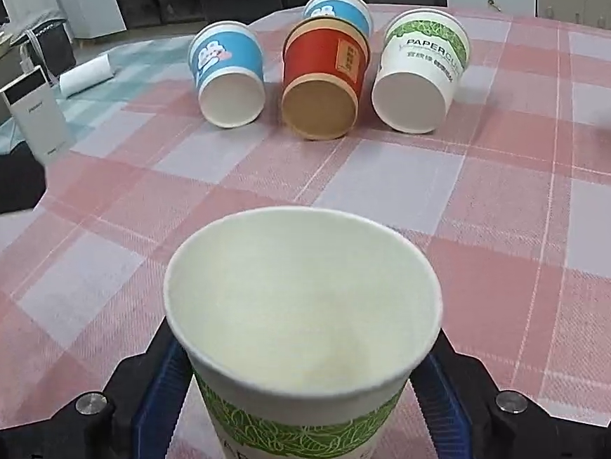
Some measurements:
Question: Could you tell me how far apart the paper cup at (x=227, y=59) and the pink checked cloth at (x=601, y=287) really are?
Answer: around 12.3 in

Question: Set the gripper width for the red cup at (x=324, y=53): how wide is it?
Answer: around 2.3 in

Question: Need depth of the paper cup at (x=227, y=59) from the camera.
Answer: around 13.2 in

